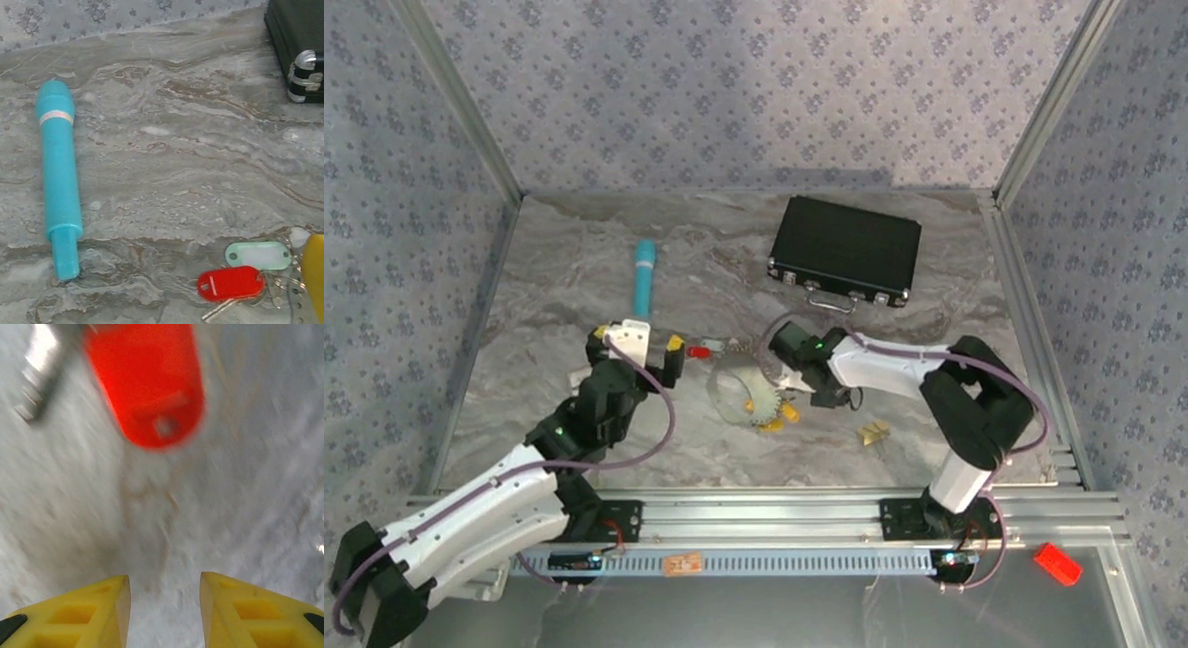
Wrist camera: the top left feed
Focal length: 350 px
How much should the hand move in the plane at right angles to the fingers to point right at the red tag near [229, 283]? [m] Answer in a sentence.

Move the gripper 0.078 m to the right and 0.145 m down.

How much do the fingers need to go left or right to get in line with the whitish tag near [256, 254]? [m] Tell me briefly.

Probably 0.105 m to the right.

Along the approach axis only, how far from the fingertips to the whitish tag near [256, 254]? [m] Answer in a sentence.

I'd say 0.135 m.

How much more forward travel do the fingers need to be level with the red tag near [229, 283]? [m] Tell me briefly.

0.113 m from the fingertips.

